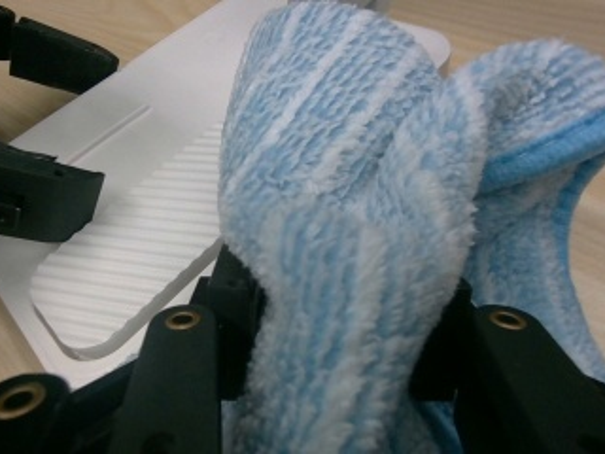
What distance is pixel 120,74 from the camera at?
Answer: 17.6 cm
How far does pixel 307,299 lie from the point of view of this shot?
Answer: 6.5 cm
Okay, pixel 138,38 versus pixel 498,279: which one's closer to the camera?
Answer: pixel 498,279
